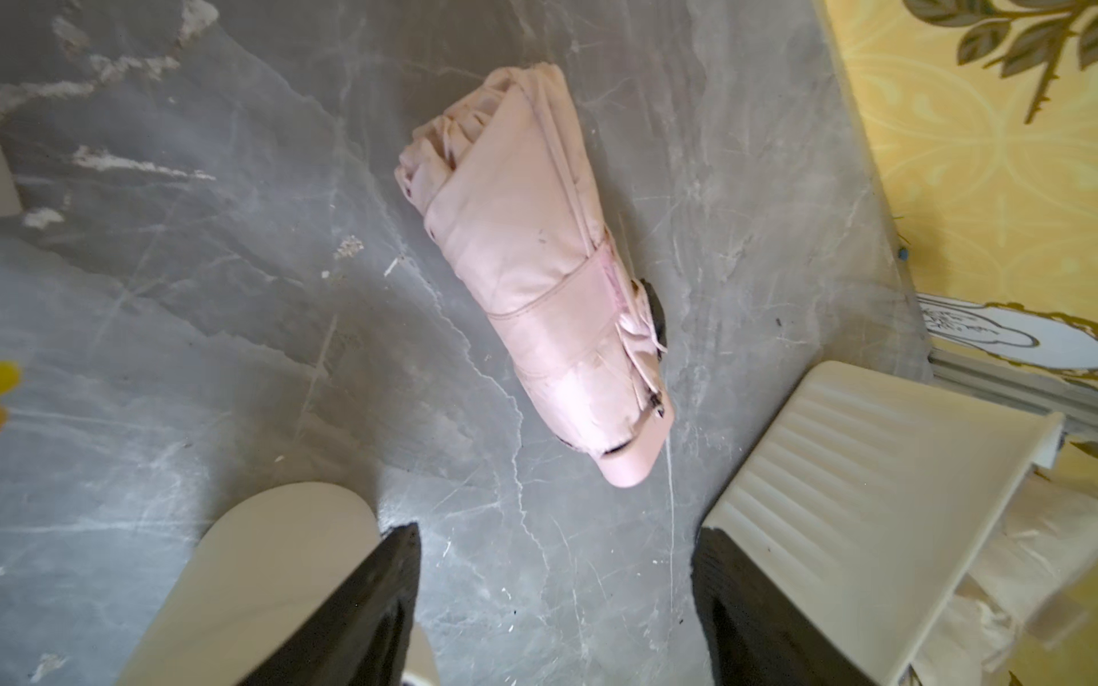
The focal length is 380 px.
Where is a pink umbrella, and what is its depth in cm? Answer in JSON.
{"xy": [493, 172], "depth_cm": 11.5}
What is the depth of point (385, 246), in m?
0.150
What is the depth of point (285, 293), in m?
0.139
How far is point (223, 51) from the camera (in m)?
0.114
